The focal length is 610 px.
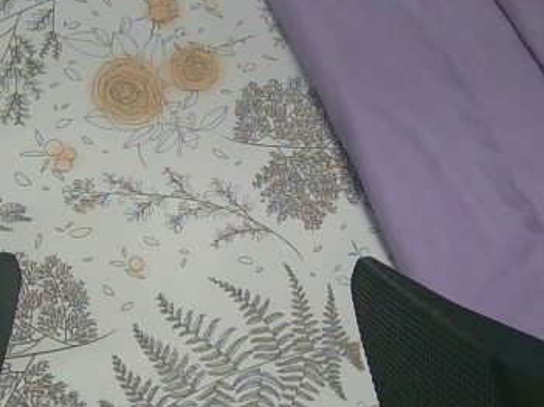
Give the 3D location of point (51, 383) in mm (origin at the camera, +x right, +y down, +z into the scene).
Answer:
(-102, 84, 272)

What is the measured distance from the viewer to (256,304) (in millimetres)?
322

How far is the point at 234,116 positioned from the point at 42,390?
175 millimetres

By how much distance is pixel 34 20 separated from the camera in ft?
1.003

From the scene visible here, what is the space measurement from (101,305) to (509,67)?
310 mm

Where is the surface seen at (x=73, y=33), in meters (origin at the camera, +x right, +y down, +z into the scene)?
(-0.106, -0.091, 0.313)

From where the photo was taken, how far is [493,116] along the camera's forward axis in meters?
0.411

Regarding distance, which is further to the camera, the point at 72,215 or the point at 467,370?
the point at 72,215

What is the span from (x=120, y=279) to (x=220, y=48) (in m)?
0.144

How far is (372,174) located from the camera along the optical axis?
0.359 meters

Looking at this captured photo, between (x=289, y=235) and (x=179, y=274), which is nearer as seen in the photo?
(x=179, y=274)

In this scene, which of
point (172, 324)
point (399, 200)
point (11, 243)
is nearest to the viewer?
point (11, 243)

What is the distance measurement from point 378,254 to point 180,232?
0.386 ft

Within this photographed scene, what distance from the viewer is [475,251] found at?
0.380 meters

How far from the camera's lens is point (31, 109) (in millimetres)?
295

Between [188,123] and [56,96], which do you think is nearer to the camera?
[56,96]

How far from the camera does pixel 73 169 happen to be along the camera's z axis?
0.975 feet

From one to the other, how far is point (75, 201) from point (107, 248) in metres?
0.028

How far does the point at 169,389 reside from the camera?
0.963 feet

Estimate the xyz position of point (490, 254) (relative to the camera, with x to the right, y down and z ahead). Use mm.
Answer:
(129, 30, 384)

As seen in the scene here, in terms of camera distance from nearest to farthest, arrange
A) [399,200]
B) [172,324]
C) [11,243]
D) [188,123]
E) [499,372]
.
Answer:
1. [499,372]
2. [11,243]
3. [172,324]
4. [188,123]
5. [399,200]

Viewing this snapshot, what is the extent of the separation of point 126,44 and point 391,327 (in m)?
0.251

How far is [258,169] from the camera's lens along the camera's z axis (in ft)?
1.113
